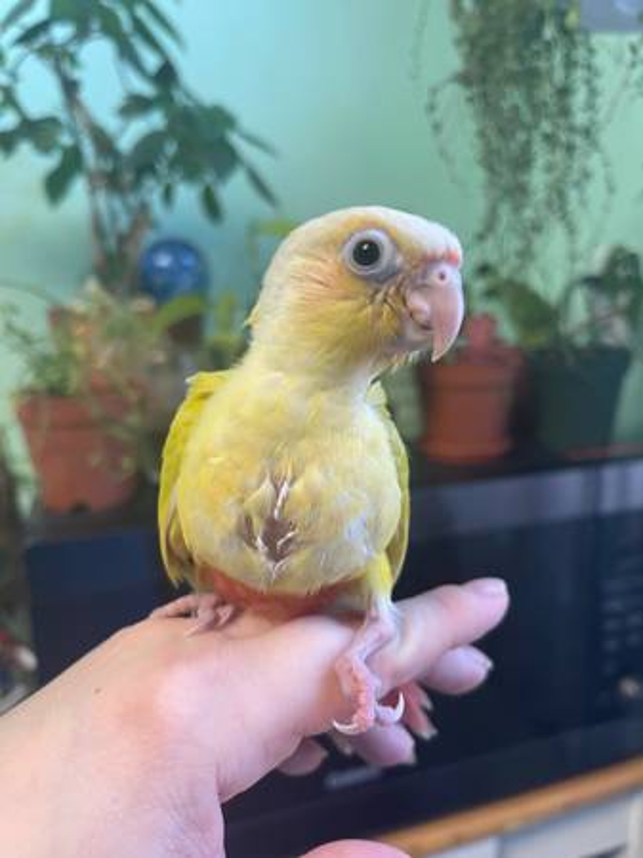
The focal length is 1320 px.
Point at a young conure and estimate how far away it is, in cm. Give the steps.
Location: (311, 435)
Edges: (266, 611), (373, 206)
Size in the image = sqrt((373 - 266)**2 + (611 - 206)**2) = 419 px
Real size ~ 8.8 cm
Distance from the camera = focal length * real size / size in the image = 1320 * 8.8 / 419 = 27.7 cm
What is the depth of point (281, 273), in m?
0.28
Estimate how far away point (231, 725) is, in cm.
29.4
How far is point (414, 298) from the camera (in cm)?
26.0
